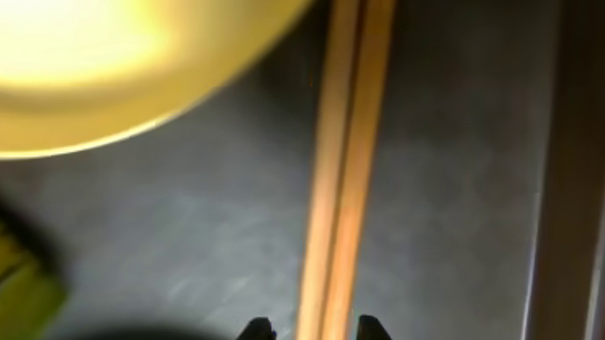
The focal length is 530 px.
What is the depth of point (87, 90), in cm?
13.7
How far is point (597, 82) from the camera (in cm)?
13.8
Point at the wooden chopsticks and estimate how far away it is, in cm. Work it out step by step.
Position in the image: (344, 156)
Opposite edges: (315, 167), (370, 174)
Span in the image = sqrt((370 - 315)^2 + (174 - 167)^2) = 55 px
Real span ≈ 1.5 cm
Depth = focal length * real span / span in the image = 530 * 1.5 / 55 = 14.5 cm
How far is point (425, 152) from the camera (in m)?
0.145
